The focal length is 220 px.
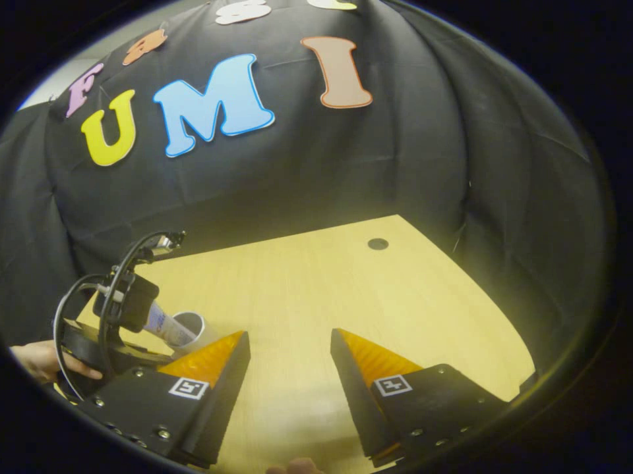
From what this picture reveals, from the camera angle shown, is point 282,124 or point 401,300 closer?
point 401,300

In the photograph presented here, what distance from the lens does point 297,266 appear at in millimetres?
520

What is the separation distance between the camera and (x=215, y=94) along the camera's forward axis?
1.361 ft

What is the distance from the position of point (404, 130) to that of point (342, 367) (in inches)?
25.98

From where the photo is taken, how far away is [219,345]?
112mm

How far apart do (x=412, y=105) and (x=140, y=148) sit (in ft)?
2.909

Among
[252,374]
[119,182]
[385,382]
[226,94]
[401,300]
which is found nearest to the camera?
[385,382]

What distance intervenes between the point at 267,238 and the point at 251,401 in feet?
1.799

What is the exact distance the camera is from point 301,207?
0.636m

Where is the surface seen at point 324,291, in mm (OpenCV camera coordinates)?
(18, 129, 432)

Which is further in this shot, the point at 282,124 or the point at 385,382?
the point at 282,124

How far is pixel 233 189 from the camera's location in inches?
22.91

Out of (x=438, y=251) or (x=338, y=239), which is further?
(x=338, y=239)

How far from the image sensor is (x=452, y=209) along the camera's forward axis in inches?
25.21

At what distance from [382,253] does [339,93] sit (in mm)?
501

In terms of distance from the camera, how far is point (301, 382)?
0.248 m

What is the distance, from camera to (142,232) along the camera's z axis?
59.8 centimetres

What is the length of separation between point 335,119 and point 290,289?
51.4cm

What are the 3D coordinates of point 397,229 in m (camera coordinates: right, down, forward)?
(0.251, -0.027, 0.617)

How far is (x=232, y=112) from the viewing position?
453 mm

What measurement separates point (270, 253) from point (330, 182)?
0.294 m

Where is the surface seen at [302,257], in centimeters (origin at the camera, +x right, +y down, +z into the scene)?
(-3.7, 6.0, 55.8)

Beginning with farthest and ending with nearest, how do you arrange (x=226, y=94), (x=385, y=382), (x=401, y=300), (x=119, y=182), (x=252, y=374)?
(x=119, y=182) > (x=226, y=94) > (x=401, y=300) > (x=252, y=374) > (x=385, y=382)
